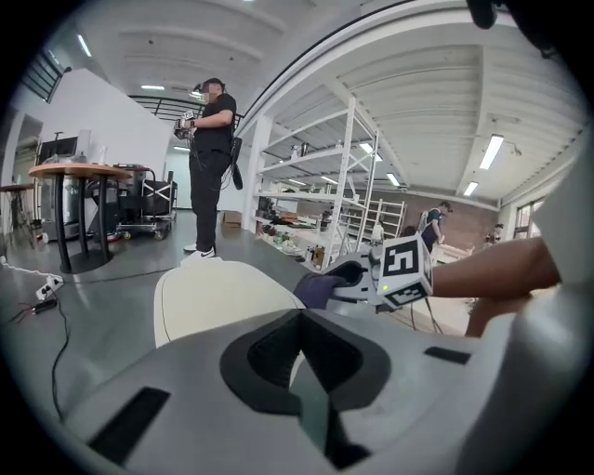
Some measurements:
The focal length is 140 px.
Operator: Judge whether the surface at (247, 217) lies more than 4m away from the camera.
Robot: no
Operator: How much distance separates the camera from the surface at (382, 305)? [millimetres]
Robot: 204mm
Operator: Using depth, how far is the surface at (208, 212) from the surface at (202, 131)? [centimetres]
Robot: 67cm
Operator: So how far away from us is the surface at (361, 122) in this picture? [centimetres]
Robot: 114cm
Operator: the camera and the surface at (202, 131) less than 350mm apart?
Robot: no
